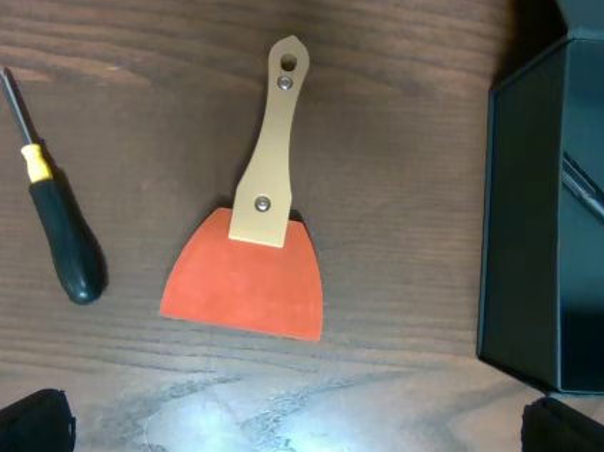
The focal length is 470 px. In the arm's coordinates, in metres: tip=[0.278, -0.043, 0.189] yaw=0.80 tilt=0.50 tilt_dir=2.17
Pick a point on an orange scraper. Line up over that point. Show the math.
Orange scraper: pixel (244, 283)
Going straight down, the gripper lands at: (266, 321)
Offset right in the picture ~ -0.013 m
Offset up in the picture ~ 0.024 m
Picture right, in the arm's axes = (cos(yaw), sin(yaw)) = (cos(0.80), sin(0.80)) = (0.697, 0.717)
Picture up, in the arm's axes = (-sin(yaw), cos(yaw)) = (-0.717, 0.697)
Move = offset right * picture right + offset up * picture up = -0.013 * (0.697, 0.717) + 0.024 * (-0.717, 0.697) = (-0.026, 0.007) m
Goal = tip + move = (0.278, -0.043) + (-0.026, 0.007) = (0.252, -0.036) m
Distance to move = sqrt((-0.026)**2 + 0.007**2) = 0.027 m
Already lined up (within 0.02 m)? 0.027 >= 0.02, so no
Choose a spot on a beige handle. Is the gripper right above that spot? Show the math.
Beige handle: pixel (263, 190)
Going straight down, the gripper lands at: (266, 321)
Offset right in the picture ~ -0.003 m
Offset up in the picture ~ 0.079 m
Picture right, in the arm's axes = (cos(yaw), sin(yaw)) = (cos(0.80), sin(0.80)) = (0.697, 0.717)
Picture up, in the arm's axes = (-sin(yaw), cos(yaw)) = (-0.717, 0.697)
Move = offset right * picture right + offset up * picture up = -0.003 * (0.697, 0.717) + 0.079 * (-0.717, 0.697) = (-0.059, 0.053) m
Goal = tip + move = (0.278, -0.043) + (-0.059, 0.053) = (0.219, 0.010) m
Distance to move = sqrt((-0.059)**2 + 0.053**2) = 0.079 m
Lined up (within 0.02 m)? 0.079 >= 0.02, so no
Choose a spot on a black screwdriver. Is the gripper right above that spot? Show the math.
Black screwdriver: pixel (73, 248)
Going straight down, the gripper lands at: (266, 321)
Offset right in the picture ~ -0.111 m
Offset up in the picture ~ 0.043 m
Picture right, in the arm's axes = (cos(yaw), sin(yaw)) = (cos(0.80), sin(0.80)) = (0.697, 0.717)
Picture up, in the arm's axes = (-sin(yaw), cos(yaw)) = (-0.717, 0.697)
Move = offset right * picture right + offset up * picture up = -0.111 * (0.697, 0.717) + 0.043 * (-0.717, 0.697) = (-0.108, -0.050) m
Goal = tip + move = (0.278, -0.043) + (-0.108, -0.050) = (0.170, -0.093) m
Distance to move = sqrt((-0.108)**2 + (-0.050)**2) = 0.119 m
Lined up (within 0.02 m)? 0.119 >= 0.02, so no
